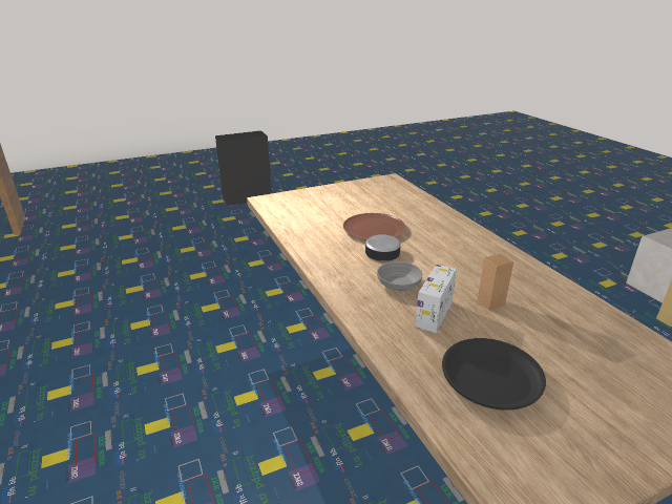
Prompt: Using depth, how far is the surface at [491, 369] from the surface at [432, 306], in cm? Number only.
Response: 15.1

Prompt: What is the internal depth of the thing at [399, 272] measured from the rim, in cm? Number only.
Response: 2.6

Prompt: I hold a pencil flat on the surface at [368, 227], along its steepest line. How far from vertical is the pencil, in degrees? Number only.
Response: 90

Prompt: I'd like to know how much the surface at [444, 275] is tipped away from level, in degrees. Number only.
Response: 1

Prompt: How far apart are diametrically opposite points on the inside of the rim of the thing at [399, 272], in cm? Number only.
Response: 9.5

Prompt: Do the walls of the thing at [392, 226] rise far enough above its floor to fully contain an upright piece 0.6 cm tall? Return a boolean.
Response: True

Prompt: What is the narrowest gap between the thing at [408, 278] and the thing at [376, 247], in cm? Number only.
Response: 4.9

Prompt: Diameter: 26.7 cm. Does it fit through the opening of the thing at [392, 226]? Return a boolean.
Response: False

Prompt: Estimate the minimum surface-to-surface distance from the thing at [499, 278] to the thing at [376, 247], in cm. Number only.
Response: 23.0

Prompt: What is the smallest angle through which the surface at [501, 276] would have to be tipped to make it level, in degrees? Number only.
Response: 90

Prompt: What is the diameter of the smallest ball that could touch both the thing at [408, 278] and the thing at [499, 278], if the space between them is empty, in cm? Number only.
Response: 12.1

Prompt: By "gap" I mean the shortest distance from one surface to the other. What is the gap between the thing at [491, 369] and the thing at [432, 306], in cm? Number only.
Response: 5.7

